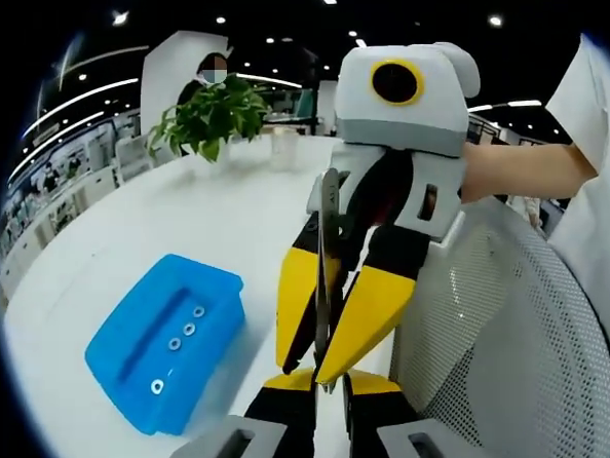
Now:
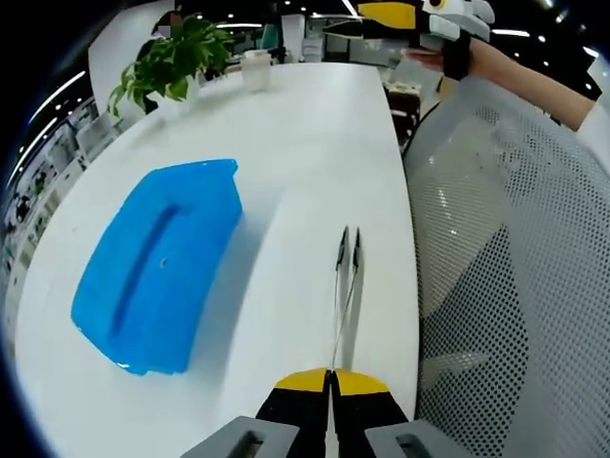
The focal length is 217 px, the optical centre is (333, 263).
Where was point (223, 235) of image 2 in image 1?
[226, 339]
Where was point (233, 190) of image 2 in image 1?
[238, 304]
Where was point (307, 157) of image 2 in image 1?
hidden
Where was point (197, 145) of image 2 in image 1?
[217, 223]
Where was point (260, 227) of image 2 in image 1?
[258, 337]
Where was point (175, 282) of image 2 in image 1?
[182, 378]
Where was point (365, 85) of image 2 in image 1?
hidden
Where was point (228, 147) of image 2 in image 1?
[244, 236]
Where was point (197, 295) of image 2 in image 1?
[199, 385]
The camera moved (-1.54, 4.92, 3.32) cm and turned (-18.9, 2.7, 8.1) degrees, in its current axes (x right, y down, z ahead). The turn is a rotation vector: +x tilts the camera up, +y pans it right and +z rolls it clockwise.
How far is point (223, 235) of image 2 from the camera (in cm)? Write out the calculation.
In image 1: (226, 339)
Lens distortion: too large to triangulate
Depth ≈ 16.2 cm
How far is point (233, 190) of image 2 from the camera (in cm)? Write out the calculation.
In image 1: (238, 304)
Lens distortion: too large to triangulate
Depth ≈ 16.4 cm
